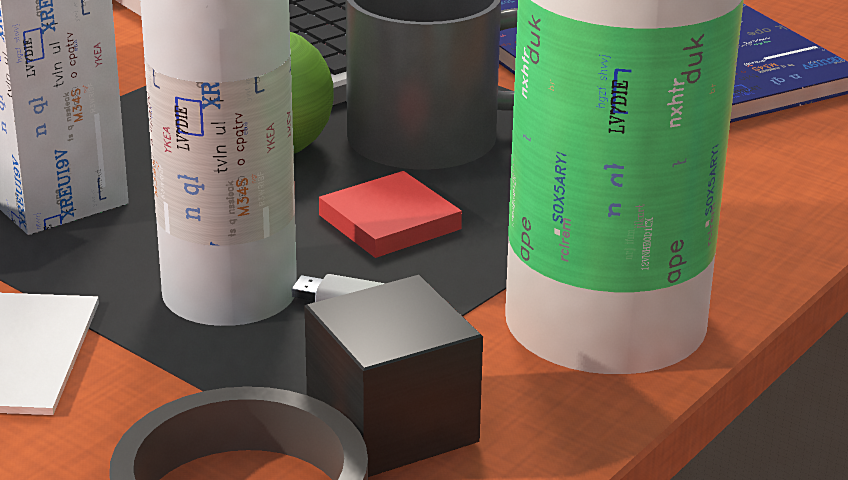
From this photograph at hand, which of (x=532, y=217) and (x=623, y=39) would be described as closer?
(x=623, y=39)

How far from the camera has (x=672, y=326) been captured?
71.9 centimetres

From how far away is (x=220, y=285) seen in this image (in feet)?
2.428

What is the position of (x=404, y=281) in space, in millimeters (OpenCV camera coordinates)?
(-8, 16, 686)

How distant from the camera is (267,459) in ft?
2.198

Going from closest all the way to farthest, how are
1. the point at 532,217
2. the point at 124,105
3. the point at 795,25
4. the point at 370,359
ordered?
the point at 370,359
the point at 532,217
the point at 124,105
the point at 795,25

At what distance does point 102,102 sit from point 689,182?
0.286 meters

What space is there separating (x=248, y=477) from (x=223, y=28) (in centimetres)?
17.5

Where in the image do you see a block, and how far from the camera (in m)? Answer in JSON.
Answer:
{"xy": [397, 370], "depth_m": 0.641}

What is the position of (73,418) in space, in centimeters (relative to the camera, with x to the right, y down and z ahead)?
(-13.9, 7.1, 69.2)

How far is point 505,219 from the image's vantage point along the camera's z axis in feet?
2.740

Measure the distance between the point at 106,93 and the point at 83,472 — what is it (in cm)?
21.6

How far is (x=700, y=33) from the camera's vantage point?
2.145 feet

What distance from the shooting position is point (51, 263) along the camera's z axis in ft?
2.605

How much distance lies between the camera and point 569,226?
2.281 ft

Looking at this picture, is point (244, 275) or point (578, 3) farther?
point (244, 275)

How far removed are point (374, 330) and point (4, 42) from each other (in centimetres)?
23.4

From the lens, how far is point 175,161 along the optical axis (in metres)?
0.716
